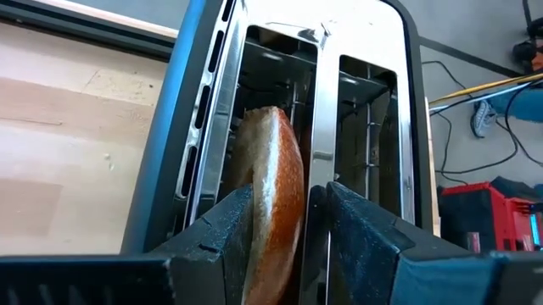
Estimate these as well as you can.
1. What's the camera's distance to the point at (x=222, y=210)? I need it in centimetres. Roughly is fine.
8cm
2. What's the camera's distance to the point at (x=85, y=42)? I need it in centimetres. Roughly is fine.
26cm
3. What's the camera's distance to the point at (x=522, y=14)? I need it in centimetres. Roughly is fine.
223cm
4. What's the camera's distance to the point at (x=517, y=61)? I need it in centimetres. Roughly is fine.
207cm
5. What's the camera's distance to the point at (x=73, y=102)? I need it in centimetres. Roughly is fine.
25cm
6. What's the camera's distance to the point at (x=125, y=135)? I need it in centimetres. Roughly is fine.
26cm
